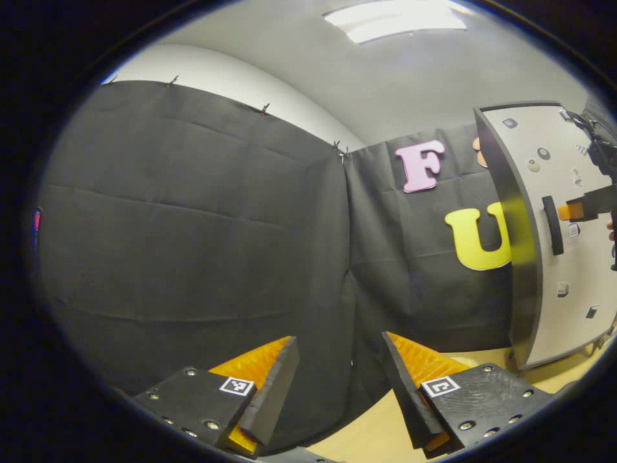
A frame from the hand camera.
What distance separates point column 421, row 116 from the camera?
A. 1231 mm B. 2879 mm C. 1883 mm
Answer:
C.
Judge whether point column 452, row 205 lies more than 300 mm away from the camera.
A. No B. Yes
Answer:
B.
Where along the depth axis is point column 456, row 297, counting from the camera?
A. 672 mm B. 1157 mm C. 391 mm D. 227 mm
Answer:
A.
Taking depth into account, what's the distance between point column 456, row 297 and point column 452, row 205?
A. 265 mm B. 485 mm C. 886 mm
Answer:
B.
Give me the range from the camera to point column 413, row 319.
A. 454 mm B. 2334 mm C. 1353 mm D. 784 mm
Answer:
D.
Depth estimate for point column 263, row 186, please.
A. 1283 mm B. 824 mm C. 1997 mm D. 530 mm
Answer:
B.
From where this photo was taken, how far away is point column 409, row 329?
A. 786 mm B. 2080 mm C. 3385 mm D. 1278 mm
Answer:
A.
